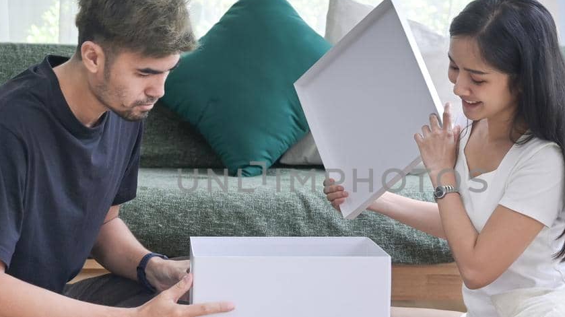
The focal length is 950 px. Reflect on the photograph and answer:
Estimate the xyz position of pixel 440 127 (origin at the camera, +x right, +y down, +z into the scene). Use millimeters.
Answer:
(275, -54, 1650)

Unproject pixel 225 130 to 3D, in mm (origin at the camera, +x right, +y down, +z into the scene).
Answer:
(-155, -77, 2609)

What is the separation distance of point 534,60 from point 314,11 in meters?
1.88

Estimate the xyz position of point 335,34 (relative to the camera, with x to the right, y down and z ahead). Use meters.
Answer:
(0.16, -0.37, 2.86)

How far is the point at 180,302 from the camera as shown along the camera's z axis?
6.54 ft

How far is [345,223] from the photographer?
2.22 m

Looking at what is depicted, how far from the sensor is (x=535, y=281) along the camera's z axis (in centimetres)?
168

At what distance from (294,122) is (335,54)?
31.8 inches

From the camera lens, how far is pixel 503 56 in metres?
1.60

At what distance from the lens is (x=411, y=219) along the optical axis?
193 cm

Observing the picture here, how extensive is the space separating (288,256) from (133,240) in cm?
54

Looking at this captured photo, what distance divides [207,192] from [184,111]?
46cm

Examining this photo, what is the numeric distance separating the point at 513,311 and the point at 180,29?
744 mm

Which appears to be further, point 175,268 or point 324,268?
point 175,268

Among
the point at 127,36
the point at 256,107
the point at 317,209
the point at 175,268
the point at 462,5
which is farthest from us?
the point at 462,5

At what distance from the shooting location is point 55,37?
11.0 ft

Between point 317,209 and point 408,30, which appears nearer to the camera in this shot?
point 408,30

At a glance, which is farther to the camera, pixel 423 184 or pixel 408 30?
pixel 423 184

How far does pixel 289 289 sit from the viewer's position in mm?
1523

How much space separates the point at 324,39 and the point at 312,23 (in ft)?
2.09

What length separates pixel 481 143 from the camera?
71.0 inches

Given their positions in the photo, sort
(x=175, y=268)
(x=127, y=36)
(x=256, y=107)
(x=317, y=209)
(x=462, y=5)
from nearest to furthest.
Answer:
(x=127, y=36) → (x=175, y=268) → (x=317, y=209) → (x=256, y=107) → (x=462, y=5)

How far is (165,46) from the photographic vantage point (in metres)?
1.52
